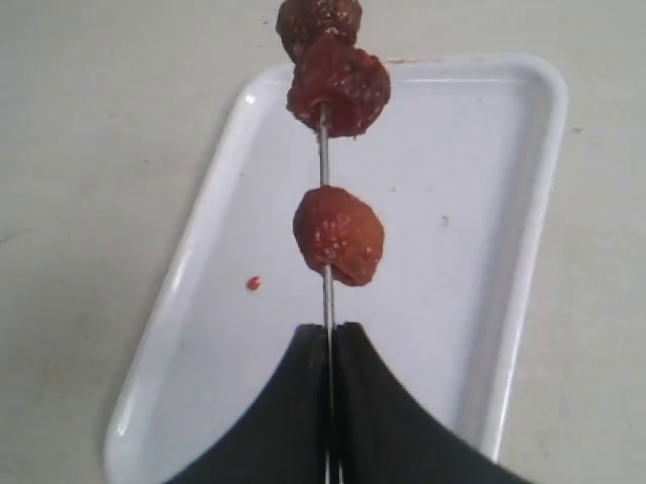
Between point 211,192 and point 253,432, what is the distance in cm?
24.4

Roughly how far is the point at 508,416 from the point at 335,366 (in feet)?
0.418

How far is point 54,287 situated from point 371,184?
24.3cm

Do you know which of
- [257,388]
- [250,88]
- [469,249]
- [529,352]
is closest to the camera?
[529,352]

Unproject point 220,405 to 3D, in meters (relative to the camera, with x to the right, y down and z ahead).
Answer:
(-0.051, 0.094, 0.255)

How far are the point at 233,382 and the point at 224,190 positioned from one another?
0.115 meters

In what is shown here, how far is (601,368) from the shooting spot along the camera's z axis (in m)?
0.188

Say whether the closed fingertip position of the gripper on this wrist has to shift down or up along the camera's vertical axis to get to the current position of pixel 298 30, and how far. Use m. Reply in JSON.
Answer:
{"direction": "up", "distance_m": 0.082}

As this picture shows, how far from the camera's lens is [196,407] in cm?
26.1

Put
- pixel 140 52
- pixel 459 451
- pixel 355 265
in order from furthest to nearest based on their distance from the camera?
pixel 140 52, pixel 355 265, pixel 459 451

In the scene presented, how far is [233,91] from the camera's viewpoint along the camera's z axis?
0.343 metres

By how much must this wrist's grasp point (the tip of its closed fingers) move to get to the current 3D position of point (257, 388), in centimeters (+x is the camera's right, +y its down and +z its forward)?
(-3.3, 4.9, 12.9)

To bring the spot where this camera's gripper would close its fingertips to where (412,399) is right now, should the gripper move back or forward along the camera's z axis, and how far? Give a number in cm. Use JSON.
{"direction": "back", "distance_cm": 3.7}

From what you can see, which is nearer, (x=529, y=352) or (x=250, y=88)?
(x=529, y=352)

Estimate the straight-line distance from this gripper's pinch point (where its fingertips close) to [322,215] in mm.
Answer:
37

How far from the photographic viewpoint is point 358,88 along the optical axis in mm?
115

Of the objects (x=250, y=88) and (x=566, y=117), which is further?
(x=250, y=88)

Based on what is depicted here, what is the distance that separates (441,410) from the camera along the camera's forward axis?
0.678ft

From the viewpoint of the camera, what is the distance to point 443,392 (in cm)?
20.9

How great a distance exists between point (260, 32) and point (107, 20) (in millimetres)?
191

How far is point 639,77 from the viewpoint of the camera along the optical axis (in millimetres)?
221

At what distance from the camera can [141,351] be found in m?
0.281

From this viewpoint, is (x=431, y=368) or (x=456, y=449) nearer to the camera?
(x=456, y=449)

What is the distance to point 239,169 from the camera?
30.9cm

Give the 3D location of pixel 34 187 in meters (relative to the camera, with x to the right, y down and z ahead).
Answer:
(-0.235, -0.029, 0.411)

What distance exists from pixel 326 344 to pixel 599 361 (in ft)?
0.449

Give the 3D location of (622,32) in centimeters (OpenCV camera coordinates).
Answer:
(13.9, -8.8, 23.2)
